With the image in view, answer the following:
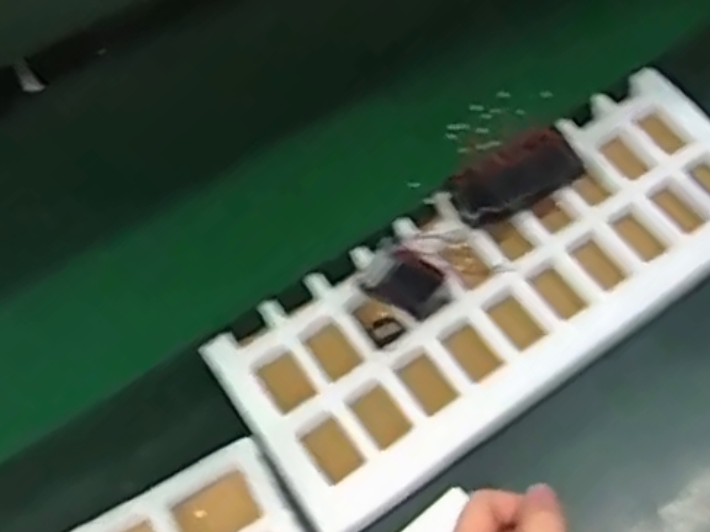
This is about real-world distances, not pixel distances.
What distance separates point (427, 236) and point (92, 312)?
1.065 feet

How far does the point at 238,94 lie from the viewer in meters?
0.769

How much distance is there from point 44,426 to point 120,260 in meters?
0.145

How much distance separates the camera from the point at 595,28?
2.396 ft

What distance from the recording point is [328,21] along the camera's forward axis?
29.09 inches

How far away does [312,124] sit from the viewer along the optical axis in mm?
770

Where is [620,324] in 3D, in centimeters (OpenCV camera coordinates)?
(17.1, 3.7, 54.4)

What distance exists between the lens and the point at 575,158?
0.581 m

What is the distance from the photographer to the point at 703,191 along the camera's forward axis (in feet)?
1.859

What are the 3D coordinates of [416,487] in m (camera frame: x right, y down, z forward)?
(0.037, 0.131, 0.514)

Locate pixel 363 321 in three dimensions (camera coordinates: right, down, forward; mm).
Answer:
(7, 36, 567)

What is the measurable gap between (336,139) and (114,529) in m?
0.380

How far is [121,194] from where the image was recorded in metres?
0.772

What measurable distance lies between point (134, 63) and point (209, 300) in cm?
20.3

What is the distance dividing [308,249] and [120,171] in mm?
164

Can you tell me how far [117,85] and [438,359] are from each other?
1.266 feet

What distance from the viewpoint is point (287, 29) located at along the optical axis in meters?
0.749

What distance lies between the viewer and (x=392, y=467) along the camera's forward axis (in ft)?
1.698
